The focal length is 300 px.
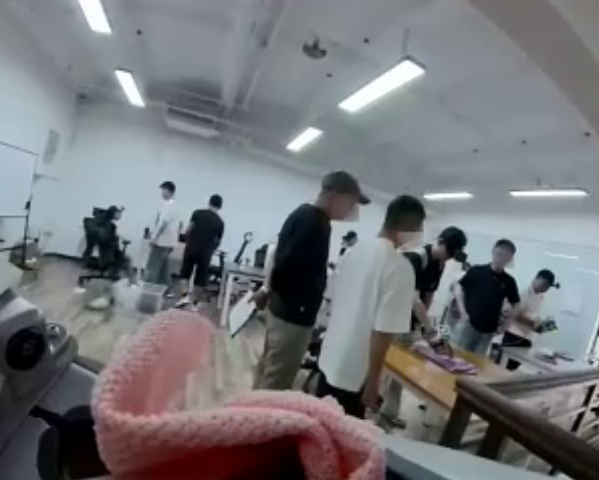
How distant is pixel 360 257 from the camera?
54.29 inches

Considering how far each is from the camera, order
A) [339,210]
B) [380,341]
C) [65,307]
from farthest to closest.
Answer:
1. [65,307]
2. [339,210]
3. [380,341]

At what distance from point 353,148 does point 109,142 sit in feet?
16.469

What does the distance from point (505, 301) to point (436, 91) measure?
3.063 m

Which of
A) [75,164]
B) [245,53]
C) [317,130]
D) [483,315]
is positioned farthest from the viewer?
[75,164]

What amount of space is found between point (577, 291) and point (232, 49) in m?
6.438

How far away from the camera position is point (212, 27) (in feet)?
11.275

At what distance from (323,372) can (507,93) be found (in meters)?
4.144

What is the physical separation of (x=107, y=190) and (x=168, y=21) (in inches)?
141.47

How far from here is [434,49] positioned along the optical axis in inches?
121.53

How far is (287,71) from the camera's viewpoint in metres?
4.439

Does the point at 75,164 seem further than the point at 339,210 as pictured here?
Yes

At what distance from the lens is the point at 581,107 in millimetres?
1003

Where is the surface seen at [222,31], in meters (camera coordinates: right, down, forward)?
(-0.983, -2.599, 3.483)

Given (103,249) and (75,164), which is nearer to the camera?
(103,249)

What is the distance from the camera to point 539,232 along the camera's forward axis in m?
4.744

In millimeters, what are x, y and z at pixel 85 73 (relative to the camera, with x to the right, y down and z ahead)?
(-3854, -3052, 4743)

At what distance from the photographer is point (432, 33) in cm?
283.4

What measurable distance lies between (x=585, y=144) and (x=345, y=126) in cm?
426.0

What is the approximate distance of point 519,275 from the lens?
190.80 inches

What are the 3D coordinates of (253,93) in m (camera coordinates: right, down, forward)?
(-0.865, -2.657, 5.392)

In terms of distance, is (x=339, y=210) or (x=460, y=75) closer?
(x=339, y=210)

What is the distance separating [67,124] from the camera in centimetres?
522.4
